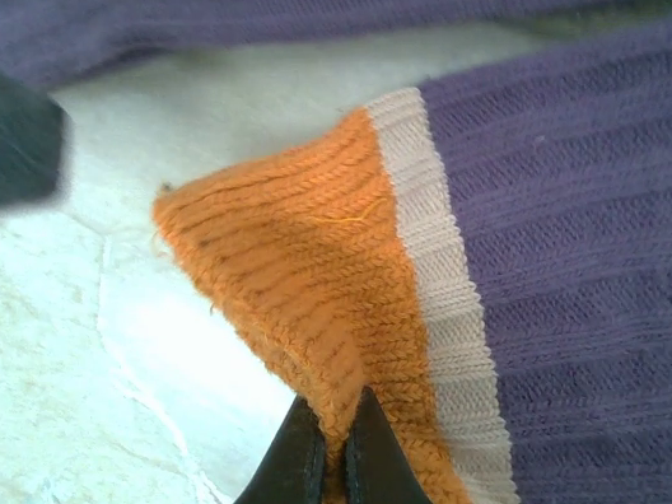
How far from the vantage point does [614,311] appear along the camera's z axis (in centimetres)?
8.7

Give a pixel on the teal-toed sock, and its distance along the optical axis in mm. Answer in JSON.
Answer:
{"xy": [600, 273], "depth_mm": 88}

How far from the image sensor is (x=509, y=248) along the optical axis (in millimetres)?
90

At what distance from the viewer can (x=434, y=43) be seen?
4.11 inches

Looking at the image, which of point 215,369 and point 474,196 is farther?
point 215,369

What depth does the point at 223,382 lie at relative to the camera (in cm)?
11.5

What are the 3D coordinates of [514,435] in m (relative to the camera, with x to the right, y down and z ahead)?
(0.032, 0.033, 0.090)

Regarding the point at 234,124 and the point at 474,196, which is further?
the point at 234,124

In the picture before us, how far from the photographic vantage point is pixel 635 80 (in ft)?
0.286

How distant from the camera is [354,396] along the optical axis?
7.7cm

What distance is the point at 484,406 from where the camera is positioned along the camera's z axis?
9.1cm

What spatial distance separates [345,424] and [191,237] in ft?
0.128

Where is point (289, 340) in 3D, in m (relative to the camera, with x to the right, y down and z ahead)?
(-0.007, 0.014, 0.078)

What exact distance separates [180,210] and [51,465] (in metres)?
0.088

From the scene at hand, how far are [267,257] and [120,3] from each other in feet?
0.244

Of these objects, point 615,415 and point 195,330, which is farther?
point 195,330

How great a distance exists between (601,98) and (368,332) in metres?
0.059

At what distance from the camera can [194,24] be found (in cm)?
10.8
